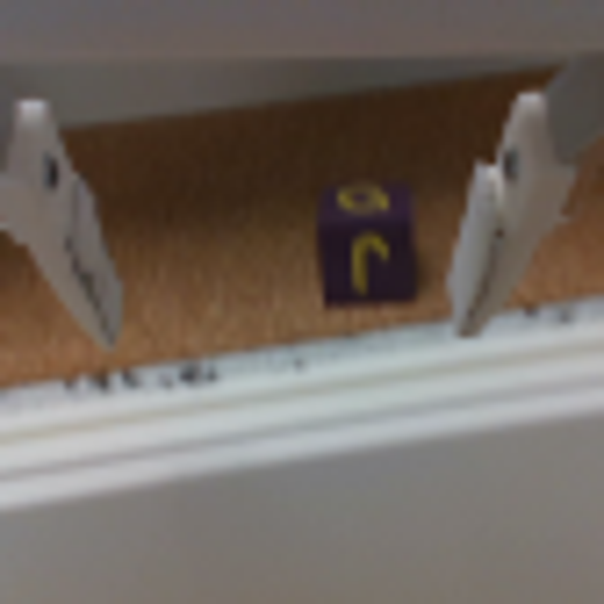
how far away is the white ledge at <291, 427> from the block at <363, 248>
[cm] 7 centimetres
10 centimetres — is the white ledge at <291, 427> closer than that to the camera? No
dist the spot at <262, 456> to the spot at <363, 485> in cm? 3 centimetres
